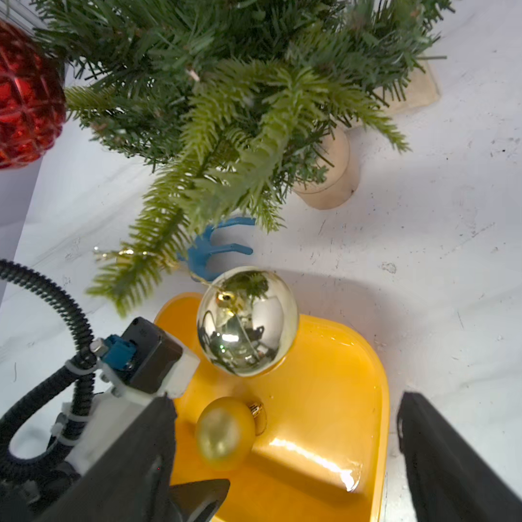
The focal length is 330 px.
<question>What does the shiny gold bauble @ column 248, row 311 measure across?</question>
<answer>Approximately 2.3 inches.</answer>
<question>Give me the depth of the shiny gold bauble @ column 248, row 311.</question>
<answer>Looks like 7.3 inches.</answer>
